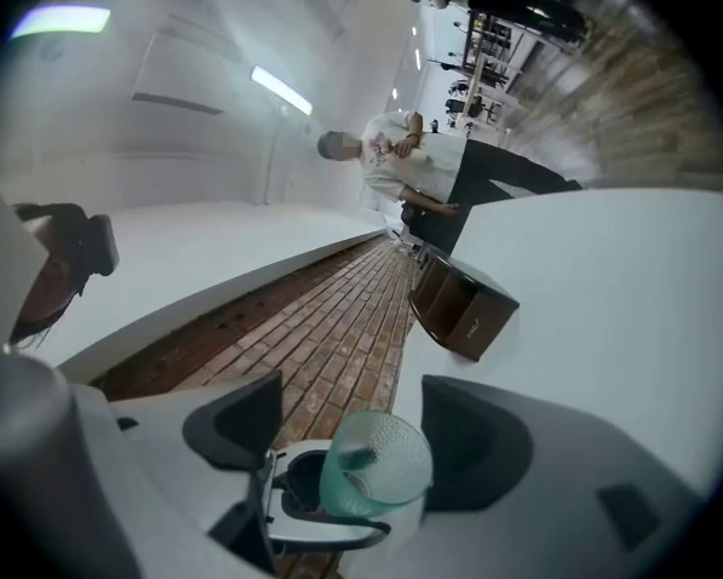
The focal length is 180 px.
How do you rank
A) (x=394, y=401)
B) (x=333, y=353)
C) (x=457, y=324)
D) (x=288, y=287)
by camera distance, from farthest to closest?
(x=288, y=287) → (x=333, y=353) → (x=394, y=401) → (x=457, y=324)

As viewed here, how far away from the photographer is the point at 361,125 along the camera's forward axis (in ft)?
8.079

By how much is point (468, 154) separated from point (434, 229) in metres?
0.925

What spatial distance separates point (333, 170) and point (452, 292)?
3.393 m

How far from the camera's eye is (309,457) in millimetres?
151

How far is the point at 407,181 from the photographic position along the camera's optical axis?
96.5cm

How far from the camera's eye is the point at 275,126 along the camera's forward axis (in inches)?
63.09

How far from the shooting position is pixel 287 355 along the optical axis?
539 mm

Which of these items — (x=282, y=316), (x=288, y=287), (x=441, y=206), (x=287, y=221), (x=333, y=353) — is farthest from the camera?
(x=287, y=221)

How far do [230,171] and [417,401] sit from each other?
252.4 cm

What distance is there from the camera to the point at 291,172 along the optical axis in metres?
2.360

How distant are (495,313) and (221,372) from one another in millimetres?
625

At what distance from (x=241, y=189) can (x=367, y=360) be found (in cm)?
235.1

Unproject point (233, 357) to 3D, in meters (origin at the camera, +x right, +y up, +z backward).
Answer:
(-0.382, -0.206, -0.456)

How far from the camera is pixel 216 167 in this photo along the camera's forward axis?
4.546ft

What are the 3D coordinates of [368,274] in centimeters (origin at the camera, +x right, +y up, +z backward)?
(5.3, 11.1, -133.0)

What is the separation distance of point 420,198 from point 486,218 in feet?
2.408

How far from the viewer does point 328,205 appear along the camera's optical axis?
316.7cm

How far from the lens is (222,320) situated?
0.550 meters

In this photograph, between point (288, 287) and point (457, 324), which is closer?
point (457, 324)

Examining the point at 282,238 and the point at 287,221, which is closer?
the point at 282,238

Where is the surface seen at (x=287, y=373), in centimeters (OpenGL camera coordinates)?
(-21.5, -24.9, -48.5)

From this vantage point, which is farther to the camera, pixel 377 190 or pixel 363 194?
pixel 363 194
